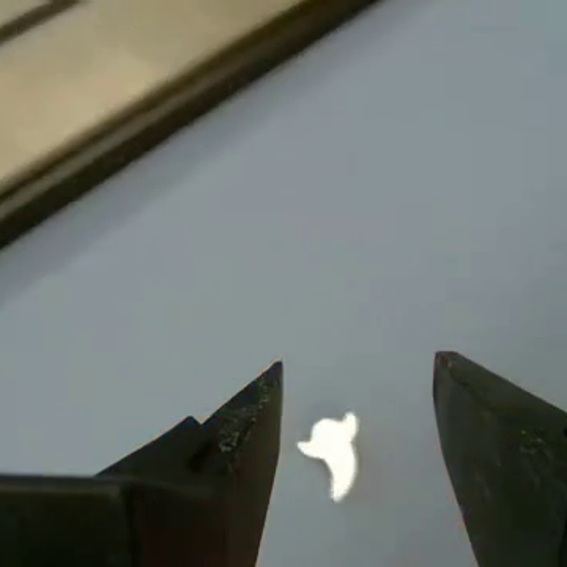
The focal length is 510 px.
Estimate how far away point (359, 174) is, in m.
0.296
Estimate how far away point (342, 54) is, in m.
0.337
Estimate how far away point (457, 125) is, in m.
0.316
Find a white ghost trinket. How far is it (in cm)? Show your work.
Pixel: (328, 446)
Edge pixels: (319, 420), (355, 474)
Apparent size = √((355 − 319)² + (474 − 420)²) = 65 px
True size ≈ 2.8 cm
Distance from the camera = focal length × true size ÷ apparent size = 510 × 2.8 ÷ 65 = 22.0 cm
